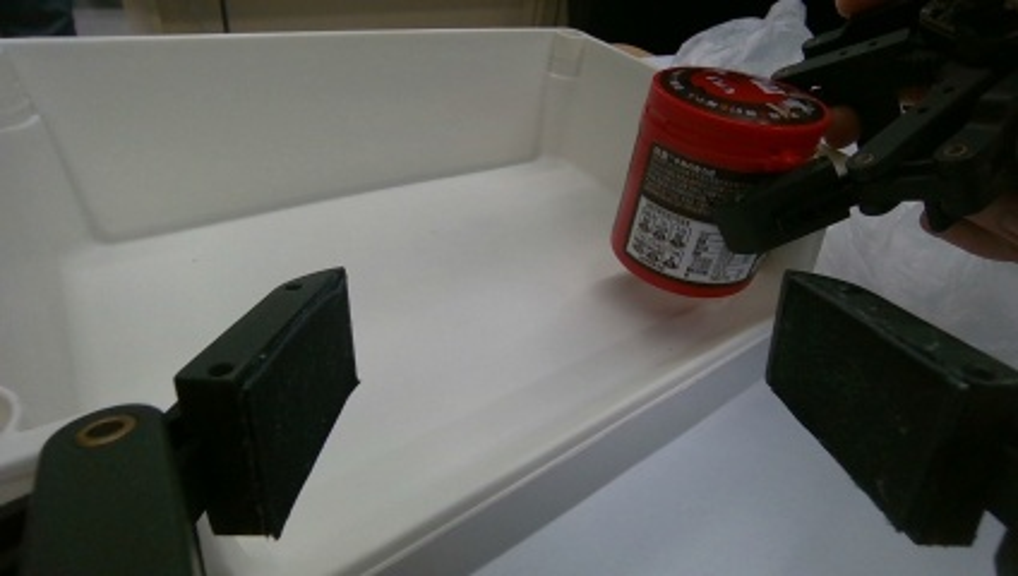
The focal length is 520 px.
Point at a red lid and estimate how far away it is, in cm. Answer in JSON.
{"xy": [740, 118], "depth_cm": 17.3}
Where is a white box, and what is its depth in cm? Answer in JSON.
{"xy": [226, 162], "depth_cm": 24.2}
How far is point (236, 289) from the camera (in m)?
0.219
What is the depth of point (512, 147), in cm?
33.8
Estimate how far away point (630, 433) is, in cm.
17.5
